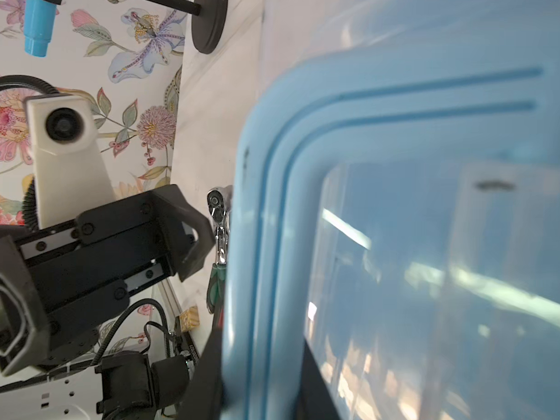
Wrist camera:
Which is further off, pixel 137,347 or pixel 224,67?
Pixel 137,347.
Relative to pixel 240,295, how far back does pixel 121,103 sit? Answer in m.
0.528 m.
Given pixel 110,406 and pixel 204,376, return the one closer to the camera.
Pixel 204,376.
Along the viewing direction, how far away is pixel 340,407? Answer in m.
0.263 m.
